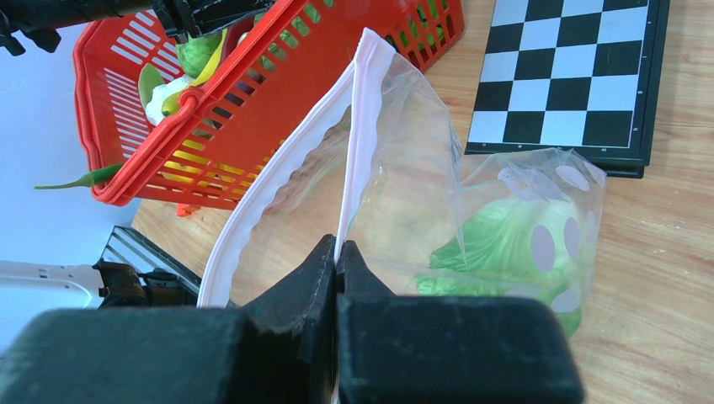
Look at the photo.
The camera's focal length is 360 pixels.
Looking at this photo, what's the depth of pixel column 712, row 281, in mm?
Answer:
approximately 292 millimeters
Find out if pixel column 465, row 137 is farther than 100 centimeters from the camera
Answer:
no
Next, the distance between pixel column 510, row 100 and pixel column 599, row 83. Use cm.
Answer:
approximately 7.8 centimeters
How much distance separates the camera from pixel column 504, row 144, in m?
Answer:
approximately 0.369 meters
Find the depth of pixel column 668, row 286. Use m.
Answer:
approximately 0.304 meters
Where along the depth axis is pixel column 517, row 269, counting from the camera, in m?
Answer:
approximately 0.293 meters
